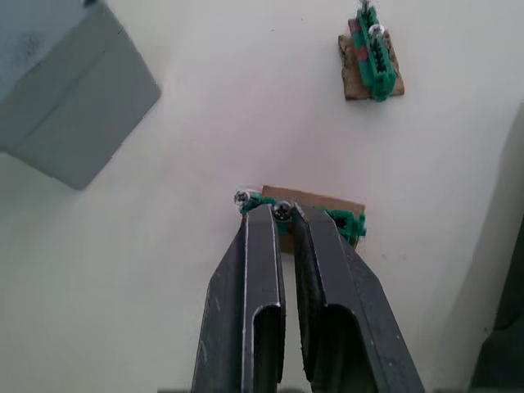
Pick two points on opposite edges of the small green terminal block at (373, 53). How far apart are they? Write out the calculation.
Real span ≈ 1.5 cm
Endpoints: (357, 59), (387, 49)
Span in pixels = √((387 − 357)² + (59 − 49)²) = 32 px
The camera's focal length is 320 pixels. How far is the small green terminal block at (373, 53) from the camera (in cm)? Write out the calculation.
Depth = focal length × real span ÷ span in pixels = 320 × 1.5 ÷ 32 = 15.0 cm
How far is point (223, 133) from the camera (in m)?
0.169
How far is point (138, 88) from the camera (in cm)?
16.3
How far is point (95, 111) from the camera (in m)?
0.148
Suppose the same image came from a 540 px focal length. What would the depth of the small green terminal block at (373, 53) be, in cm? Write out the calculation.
Depth = focal length × real span ÷ span in pixels = 540 × 1.5 ÷ 32 = 25.3 cm
